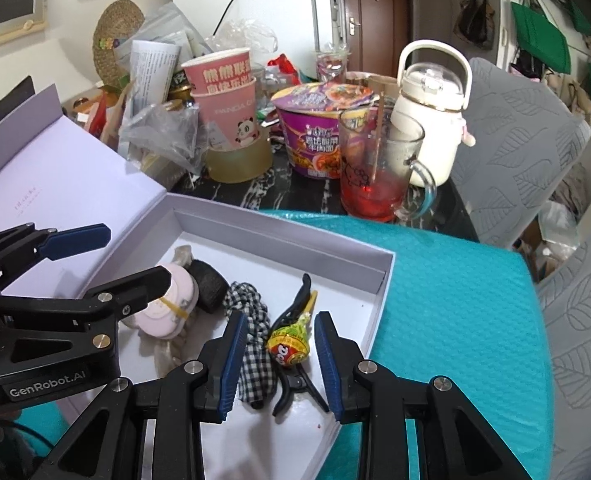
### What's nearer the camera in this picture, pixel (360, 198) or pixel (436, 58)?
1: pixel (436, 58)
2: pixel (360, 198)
2

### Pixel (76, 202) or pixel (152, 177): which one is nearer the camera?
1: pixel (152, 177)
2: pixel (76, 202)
2

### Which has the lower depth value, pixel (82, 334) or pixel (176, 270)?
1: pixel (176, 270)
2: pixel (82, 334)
2

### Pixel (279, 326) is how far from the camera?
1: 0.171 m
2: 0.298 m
1

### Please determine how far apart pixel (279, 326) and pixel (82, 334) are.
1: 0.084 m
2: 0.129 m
2

